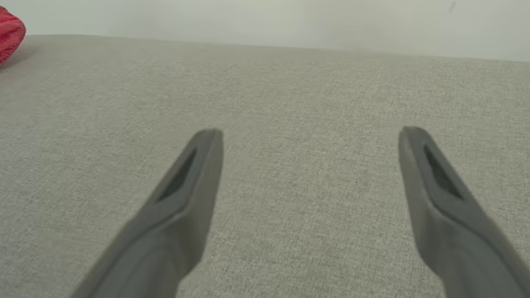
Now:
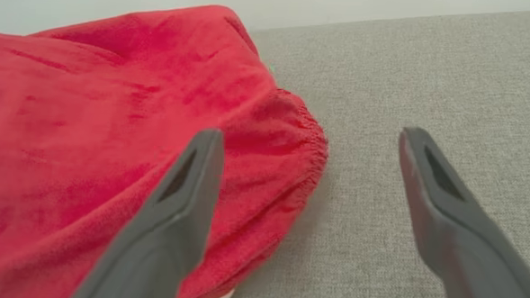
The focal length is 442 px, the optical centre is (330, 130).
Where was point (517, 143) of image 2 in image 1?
out of view
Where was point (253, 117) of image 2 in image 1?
hidden
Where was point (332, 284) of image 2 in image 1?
out of view
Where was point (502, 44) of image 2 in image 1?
out of view
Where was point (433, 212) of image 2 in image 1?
on the gripper
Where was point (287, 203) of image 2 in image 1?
hidden
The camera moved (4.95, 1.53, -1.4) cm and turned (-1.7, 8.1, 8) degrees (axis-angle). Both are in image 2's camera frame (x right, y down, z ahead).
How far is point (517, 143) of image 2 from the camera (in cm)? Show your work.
Match in image 1: out of view, so can't triangulate
Estimated depth ≈ 22.3 cm
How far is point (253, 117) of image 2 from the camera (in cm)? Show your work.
Match in image 1: hidden, so can't triangulate
Estimated depth ≈ 16.4 cm
